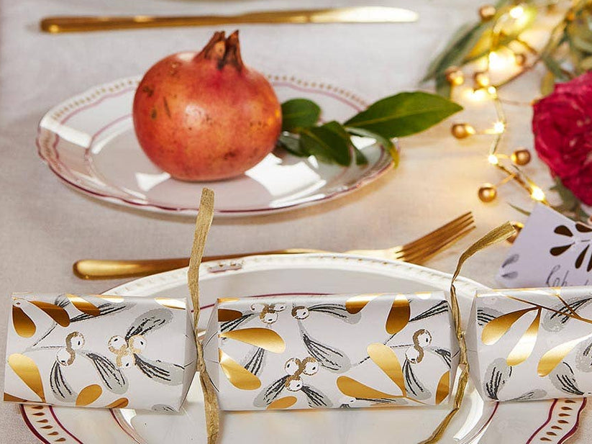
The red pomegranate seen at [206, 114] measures 3 in across.
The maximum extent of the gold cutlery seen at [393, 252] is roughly 8 in.
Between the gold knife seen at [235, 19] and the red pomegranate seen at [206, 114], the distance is 9 in.
